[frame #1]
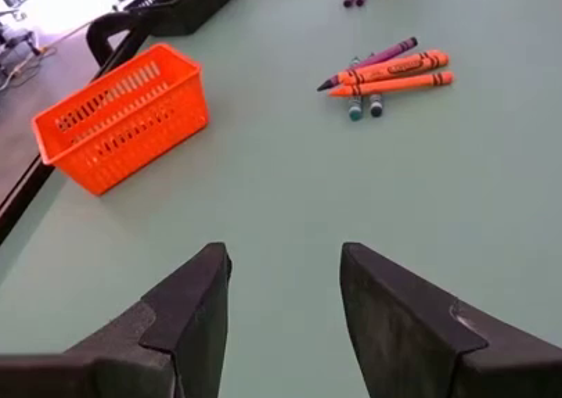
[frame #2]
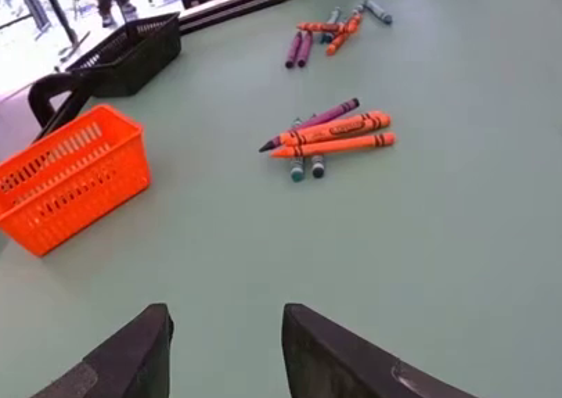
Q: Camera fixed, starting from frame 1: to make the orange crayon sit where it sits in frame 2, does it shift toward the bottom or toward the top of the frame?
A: Toward the bottom
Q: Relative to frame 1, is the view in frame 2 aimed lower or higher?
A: Higher
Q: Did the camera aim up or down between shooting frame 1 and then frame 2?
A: Up
